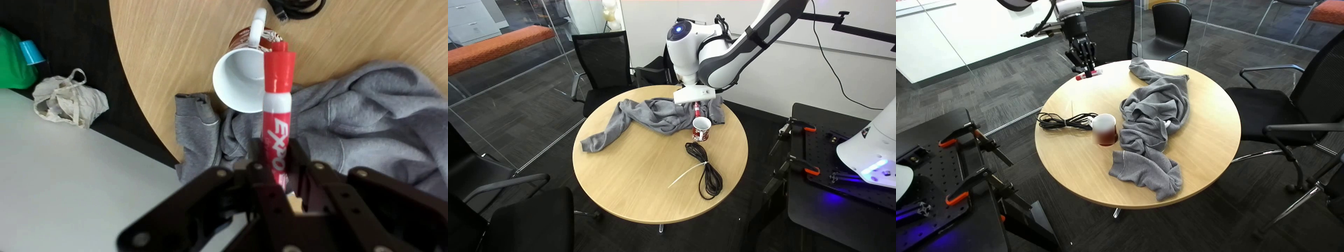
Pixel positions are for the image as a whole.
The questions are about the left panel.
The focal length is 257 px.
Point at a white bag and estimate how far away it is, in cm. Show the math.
Location: (71, 99)
Edges: (48, 120), (85, 85)
Apparent size = √((85 − 48)² + (120 − 85)²) = 51 px
Physical size ≈ 30.1 cm
Distance = focal length × physical size / apparent size = 257 × 30.1 / 51 = 151.7 cm
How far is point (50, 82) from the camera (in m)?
1.402
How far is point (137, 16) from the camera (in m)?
0.404
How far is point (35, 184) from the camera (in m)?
1.258
